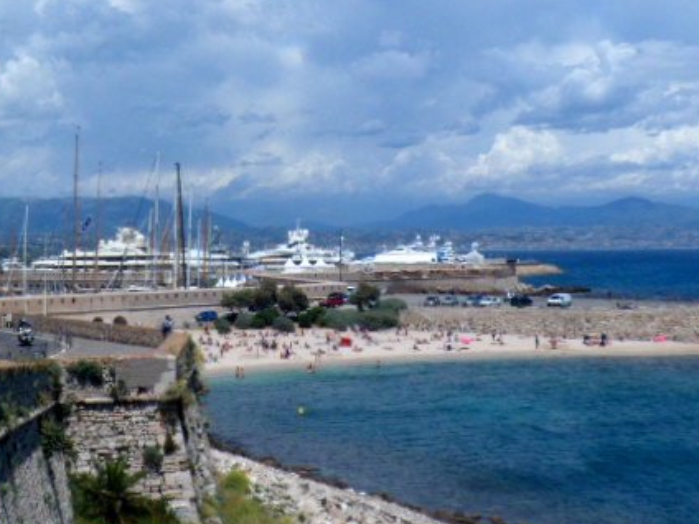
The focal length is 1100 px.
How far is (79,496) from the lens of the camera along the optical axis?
82.6 feet

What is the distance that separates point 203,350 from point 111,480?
5224 centimetres

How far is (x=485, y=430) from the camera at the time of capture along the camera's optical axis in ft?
176

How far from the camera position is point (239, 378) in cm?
7103

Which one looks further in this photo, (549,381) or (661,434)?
(549,381)

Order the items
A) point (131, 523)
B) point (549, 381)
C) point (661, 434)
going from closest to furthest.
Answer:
1. point (131, 523)
2. point (661, 434)
3. point (549, 381)

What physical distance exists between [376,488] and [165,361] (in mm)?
15285

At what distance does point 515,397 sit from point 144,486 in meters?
40.9

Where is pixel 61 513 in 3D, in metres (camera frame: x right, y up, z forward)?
(-5.92, -5.13, 22.83)

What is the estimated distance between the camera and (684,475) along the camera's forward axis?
4513cm

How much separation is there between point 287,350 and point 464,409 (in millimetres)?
23162

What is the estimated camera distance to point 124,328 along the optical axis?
53.7 m

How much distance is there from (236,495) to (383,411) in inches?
1067

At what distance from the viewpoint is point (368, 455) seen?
155 feet

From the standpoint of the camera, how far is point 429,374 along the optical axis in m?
73.9

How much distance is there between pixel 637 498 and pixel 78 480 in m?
22.8

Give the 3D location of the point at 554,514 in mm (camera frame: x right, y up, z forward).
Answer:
(6656, -8245, 38369)

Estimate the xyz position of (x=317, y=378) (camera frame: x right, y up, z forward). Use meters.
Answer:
(-2.19, -7.34, 72.01)

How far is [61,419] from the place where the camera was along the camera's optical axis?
24.8 metres

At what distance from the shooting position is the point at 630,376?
74.9 m

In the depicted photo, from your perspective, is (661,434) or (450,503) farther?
(661,434)

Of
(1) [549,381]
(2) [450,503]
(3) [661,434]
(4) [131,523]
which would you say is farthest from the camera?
(1) [549,381]
